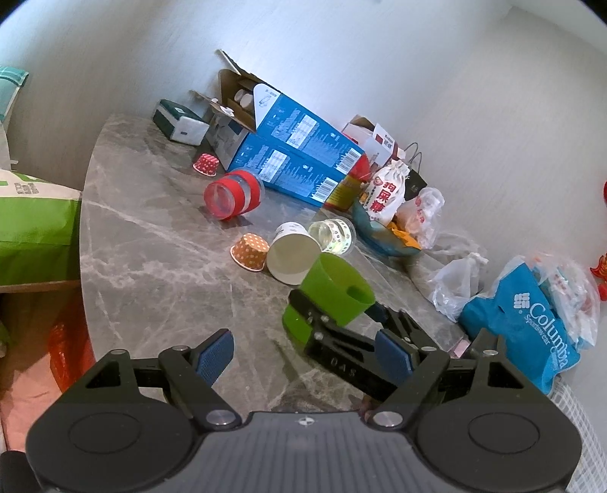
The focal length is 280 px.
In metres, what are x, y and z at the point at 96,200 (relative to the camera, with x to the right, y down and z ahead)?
(-0.240, -0.079, 0.259)

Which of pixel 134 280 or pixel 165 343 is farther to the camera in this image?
pixel 134 280

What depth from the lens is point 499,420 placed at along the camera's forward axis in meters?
0.05

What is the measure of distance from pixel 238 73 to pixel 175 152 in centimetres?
30.2

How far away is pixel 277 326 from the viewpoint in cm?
29.5

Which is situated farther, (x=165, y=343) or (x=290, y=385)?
(x=290, y=385)

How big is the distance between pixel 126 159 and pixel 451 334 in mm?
776

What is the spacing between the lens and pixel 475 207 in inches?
37.88

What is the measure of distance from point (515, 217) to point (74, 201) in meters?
1.28

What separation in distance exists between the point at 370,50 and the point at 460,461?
1.06 metres

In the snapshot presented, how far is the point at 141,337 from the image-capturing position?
18.7 cm

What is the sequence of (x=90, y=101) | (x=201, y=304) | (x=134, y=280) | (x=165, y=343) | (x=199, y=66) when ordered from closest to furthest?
1. (x=165, y=343)
2. (x=134, y=280)
3. (x=201, y=304)
4. (x=90, y=101)
5. (x=199, y=66)

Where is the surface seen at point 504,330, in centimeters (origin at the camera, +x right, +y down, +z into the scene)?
(52.3, 16.1, 58.8)

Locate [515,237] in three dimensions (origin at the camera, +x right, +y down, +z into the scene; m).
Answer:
(0.798, -0.116, 0.843)

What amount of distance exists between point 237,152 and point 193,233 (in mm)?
286

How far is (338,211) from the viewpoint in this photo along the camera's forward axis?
0.87 m

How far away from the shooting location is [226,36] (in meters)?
0.52

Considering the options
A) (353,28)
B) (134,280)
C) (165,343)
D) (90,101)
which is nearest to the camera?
(165,343)

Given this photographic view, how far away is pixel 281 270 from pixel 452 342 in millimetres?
466

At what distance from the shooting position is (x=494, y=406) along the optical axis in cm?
5.4

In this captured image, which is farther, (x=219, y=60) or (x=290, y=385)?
(x=219, y=60)

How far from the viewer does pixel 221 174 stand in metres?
0.53

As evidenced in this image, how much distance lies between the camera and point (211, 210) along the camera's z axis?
390 mm
